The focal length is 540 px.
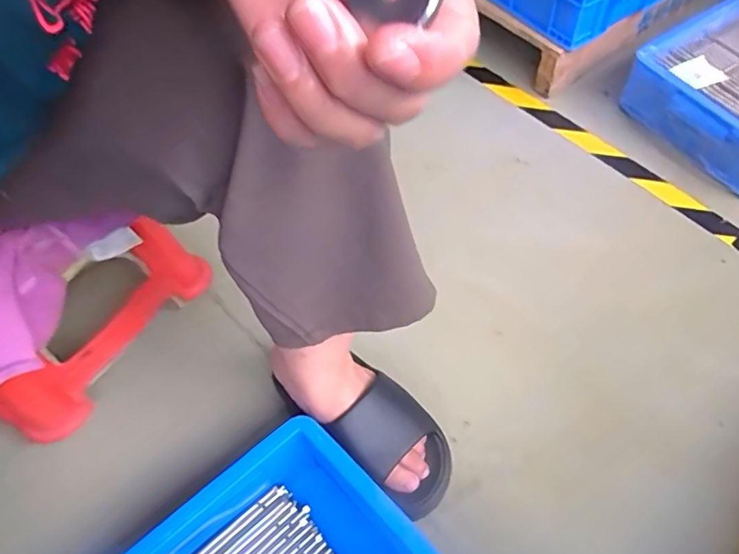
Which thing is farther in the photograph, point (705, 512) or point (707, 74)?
point (707, 74)

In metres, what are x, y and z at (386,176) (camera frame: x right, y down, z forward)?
(0.014, -0.066, 0.359)

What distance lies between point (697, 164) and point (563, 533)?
26.01 inches

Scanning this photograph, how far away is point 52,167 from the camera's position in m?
0.380

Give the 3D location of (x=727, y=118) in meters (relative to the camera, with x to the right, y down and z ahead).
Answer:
(0.576, -0.256, 0.789)

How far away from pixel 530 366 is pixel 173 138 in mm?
537

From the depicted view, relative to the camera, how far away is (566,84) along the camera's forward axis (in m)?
0.998

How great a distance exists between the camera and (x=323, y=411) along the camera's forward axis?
1.880 ft

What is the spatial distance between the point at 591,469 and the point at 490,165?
1.695 feet

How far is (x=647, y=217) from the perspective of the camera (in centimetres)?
82.6

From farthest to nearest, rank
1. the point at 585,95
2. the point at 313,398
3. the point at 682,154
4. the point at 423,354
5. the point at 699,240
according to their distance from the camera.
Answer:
1. the point at 585,95
2. the point at 682,154
3. the point at 699,240
4. the point at 423,354
5. the point at 313,398

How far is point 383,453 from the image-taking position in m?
0.567

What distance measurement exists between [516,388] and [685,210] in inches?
17.02

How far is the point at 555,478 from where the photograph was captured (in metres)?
0.626

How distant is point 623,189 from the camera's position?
859mm

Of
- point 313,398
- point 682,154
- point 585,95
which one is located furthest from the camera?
point 585,95

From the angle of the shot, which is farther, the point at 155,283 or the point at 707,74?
the point at 707,74

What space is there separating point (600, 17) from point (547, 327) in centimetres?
56.3

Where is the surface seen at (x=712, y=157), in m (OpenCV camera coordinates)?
(0.580, -0.203, 0.831)

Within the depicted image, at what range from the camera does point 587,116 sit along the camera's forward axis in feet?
3.201

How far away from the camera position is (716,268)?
2.473 feet

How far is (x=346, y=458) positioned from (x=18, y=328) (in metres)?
0.313
